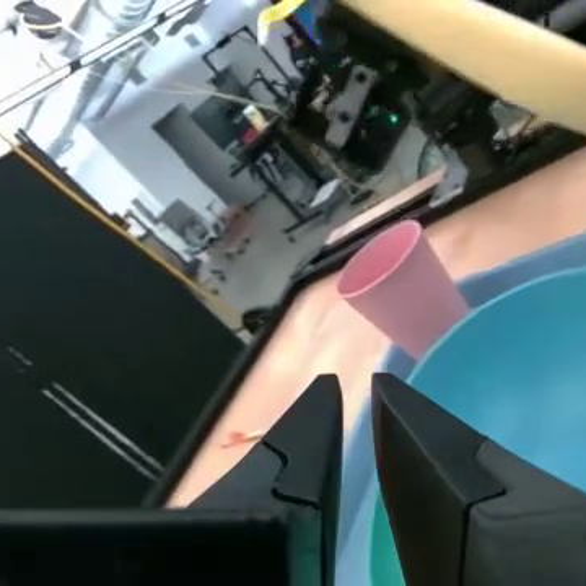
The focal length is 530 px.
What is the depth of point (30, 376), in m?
2.224
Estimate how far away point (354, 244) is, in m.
0.831
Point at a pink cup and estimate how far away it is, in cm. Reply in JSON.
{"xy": [396, 285], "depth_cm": 38.4}
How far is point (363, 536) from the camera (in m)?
0.360
